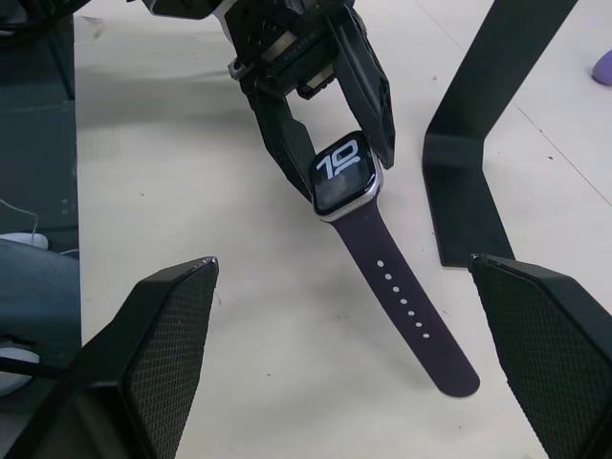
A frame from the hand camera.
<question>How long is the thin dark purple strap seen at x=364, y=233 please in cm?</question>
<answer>9.2 cm</answer>
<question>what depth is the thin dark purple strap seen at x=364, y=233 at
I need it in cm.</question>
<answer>15.2 cm</answer>
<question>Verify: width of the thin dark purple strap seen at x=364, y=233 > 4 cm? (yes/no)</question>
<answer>no</answer>
